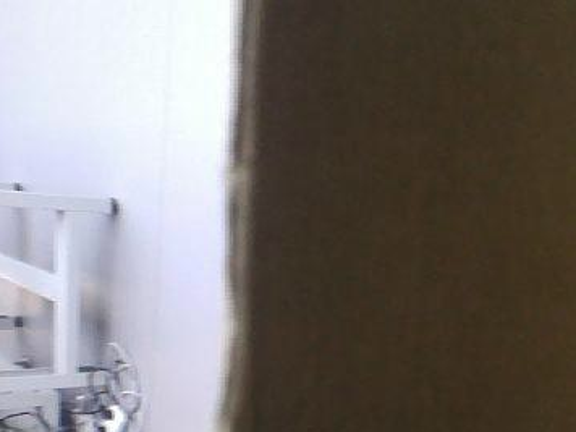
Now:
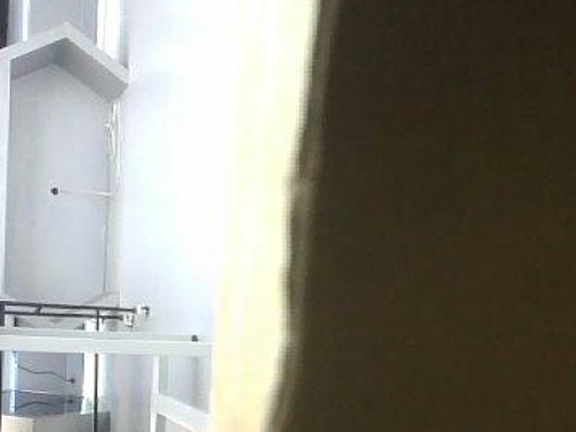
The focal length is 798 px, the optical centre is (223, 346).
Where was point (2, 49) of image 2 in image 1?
out of view
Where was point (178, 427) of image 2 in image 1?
[6, 283]
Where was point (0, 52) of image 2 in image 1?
out of view
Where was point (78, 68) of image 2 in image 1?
out of view
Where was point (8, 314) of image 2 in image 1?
out of view
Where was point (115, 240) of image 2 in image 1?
out of view
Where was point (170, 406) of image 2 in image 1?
out of view
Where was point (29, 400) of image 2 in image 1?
out of view
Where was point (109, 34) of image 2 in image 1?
out of view
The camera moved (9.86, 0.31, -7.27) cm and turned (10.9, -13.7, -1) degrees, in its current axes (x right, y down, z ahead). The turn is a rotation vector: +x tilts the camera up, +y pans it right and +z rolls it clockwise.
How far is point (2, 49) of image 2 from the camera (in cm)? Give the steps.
Same point in image 1: out of view, so can't triangulate
Depth ≈ 420.4 cm
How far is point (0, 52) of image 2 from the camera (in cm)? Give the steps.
Same point in image 1: out of view, so can't triangulate
Depth ≈ 419.0 cm
